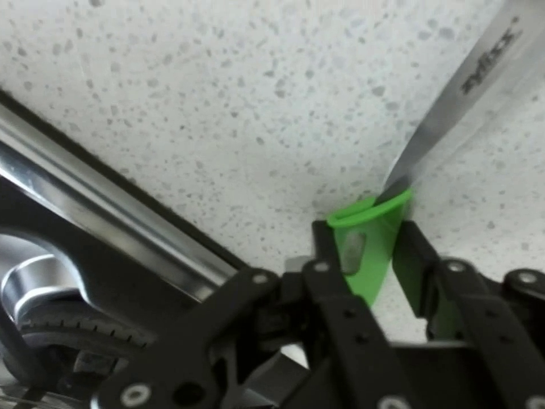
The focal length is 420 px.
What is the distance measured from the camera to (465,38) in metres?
0.12

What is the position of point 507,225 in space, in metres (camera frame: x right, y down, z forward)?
(0.093, 0.008, 0.162)

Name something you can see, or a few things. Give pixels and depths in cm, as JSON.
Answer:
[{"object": "green cover", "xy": [379, 250], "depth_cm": 16.4}]

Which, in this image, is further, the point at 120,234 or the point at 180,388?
the point at 120,234

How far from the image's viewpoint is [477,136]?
0.456 feet

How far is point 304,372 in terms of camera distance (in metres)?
0.20

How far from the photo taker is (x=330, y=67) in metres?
0.13

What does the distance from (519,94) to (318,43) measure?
0.07 meters

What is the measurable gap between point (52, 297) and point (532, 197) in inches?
10.22

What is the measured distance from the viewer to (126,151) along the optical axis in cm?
16.1

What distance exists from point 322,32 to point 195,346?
9.3 centimetres

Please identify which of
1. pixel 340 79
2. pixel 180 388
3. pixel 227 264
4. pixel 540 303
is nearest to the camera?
pixel 180 388

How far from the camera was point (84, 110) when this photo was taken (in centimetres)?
15.1

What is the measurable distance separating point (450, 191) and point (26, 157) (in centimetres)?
15.5

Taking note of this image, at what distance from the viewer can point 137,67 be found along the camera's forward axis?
0.14m

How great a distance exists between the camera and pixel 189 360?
3.50 inches

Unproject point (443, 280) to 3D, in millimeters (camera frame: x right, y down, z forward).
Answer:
(50, 22, 119)

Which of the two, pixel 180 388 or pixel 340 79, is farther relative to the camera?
pixel 340 79
